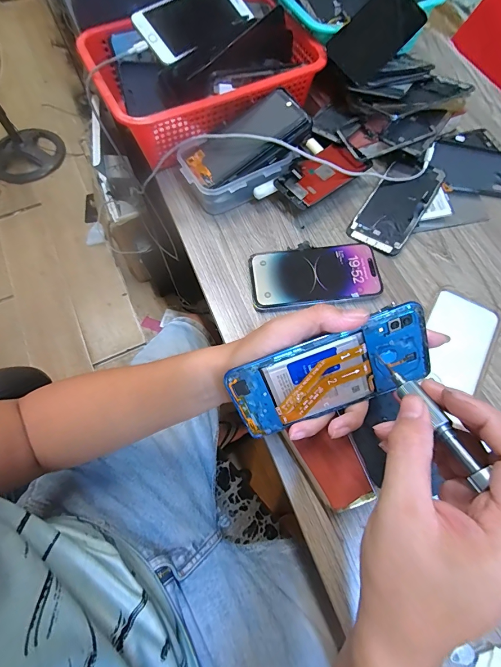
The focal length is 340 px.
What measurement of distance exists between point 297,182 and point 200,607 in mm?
545

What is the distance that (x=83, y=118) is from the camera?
163.2 centimetres

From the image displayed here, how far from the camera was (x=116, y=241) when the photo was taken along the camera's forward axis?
40.71 inches

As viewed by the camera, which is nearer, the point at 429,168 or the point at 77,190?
the point at 429,168

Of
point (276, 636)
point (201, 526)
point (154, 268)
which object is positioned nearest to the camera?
point (276, 636)

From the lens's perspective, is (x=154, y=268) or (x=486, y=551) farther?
(x=154, y=268)

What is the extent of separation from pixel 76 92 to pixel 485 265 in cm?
198.3

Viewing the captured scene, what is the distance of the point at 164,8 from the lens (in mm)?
450

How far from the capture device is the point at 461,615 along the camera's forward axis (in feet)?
0.528

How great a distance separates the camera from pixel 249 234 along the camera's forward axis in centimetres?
46.0

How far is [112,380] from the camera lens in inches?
13.58

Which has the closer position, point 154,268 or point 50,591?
point 50,591

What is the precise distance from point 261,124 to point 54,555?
0.516m

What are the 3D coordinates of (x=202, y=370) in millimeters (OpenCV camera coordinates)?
(-42, 33, 304)

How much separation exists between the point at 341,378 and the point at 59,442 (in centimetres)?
29.0

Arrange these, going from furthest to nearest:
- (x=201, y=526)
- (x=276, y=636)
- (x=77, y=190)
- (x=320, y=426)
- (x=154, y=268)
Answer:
(x=77, y=190), (x=154, y=268), (x=201, y=526), (x=276, y=636), (x=320, y=426)

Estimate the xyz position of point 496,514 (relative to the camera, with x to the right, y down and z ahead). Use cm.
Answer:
(11.8, 8.7, 16.4)

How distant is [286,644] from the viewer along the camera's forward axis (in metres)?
0.398

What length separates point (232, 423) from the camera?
40.85 inches

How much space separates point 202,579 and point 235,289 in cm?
36.5

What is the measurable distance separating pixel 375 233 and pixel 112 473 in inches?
18.76

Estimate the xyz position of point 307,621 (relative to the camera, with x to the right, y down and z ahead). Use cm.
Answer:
(6.9, 35.3, 41.9)

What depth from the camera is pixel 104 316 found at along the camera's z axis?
49.43 inches
